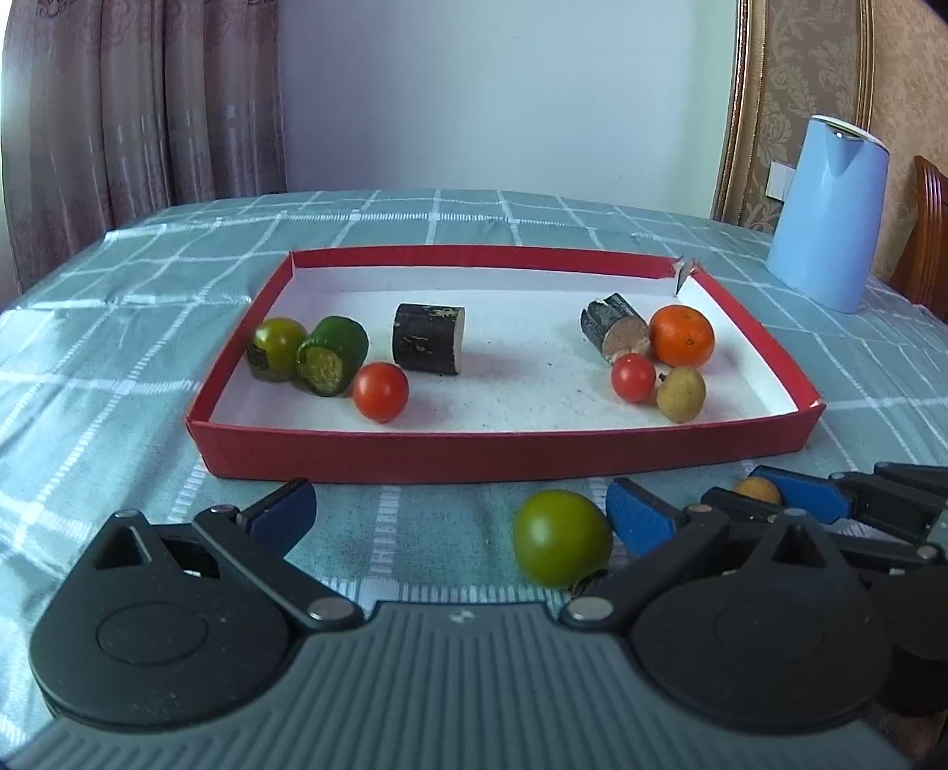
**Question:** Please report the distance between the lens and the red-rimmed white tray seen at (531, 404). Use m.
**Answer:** about 0.226 m

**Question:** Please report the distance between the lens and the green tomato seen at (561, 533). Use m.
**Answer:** about 0.133 m

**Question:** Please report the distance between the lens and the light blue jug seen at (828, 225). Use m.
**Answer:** about 0.369 m

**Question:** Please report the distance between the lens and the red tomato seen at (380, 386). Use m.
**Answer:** about 0.198 m

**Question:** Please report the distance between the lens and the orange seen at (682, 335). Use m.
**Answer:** about 0.245 m

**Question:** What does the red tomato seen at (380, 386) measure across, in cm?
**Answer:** about 2.6 cm

